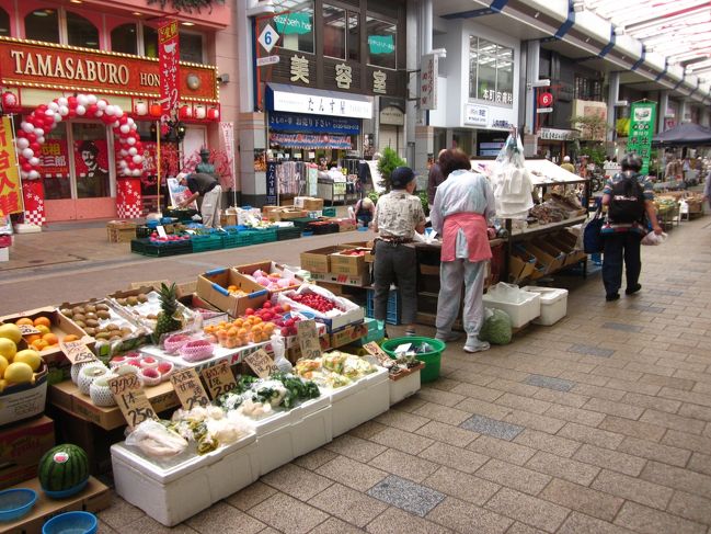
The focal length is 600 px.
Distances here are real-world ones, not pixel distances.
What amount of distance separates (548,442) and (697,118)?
7240 centimetres

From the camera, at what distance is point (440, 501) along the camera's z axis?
128 inches

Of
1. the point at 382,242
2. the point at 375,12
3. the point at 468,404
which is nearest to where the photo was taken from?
the point at 468,404

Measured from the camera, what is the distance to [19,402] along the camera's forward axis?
337 cm

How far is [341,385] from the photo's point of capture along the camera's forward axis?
13.5ft

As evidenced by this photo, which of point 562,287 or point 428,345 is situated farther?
point 562,287

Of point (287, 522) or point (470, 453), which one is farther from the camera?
point (470, 453)

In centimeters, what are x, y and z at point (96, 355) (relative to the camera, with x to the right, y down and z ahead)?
(-178, 61, 411)

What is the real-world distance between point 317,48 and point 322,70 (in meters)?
0.72

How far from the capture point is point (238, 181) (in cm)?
1827

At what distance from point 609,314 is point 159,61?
40.7 feet

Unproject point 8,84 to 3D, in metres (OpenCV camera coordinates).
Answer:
(-7.54, -3.95, 12.96)

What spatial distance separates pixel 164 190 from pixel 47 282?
7.75 meters

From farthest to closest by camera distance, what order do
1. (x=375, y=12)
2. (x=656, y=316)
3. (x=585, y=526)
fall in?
(x=375, y=12) > (x=656, y=316) > (x=585, y=526)

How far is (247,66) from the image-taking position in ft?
57.8

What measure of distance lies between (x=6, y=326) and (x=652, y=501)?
4014 mm

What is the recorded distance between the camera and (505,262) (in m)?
7.01

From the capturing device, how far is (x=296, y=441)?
3735 millimetres

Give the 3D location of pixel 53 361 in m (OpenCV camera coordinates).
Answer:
(-1.98, 0.62, 3.90)

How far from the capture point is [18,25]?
1343 cm

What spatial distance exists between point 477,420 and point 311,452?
1234 millimetres

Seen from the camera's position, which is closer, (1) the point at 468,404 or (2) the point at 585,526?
(2) the point at 585,526

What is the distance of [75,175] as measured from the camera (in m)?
14.9
